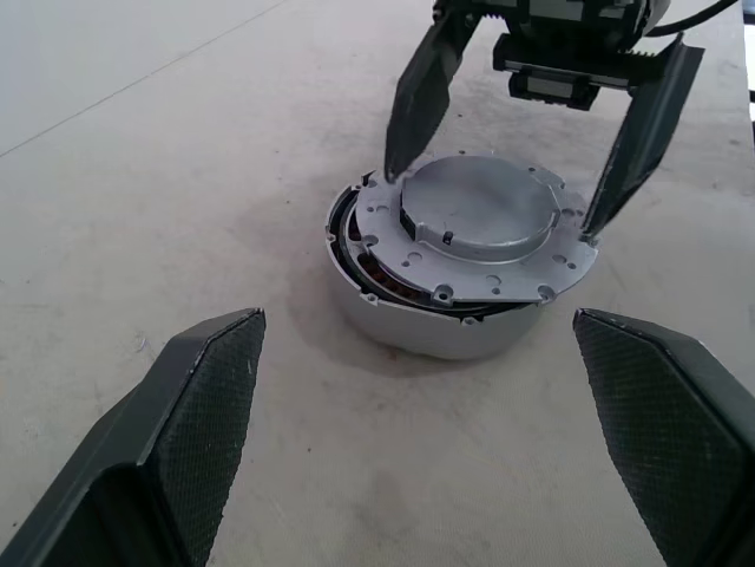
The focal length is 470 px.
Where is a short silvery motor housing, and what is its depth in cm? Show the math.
Position in the image: (450, 256)
Edge pixels: (334, 276), (583, 237)
Apparent size = √((583 − 334)² + (276 − 237)²) = 252 px
Real size ≈ 9.0 cm
Distance = focal length × real size / apparent size = 470 × 9.0 / 252 = 16.8 cm
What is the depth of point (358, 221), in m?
0.173
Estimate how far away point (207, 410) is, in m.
0.071
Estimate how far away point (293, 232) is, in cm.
21.5
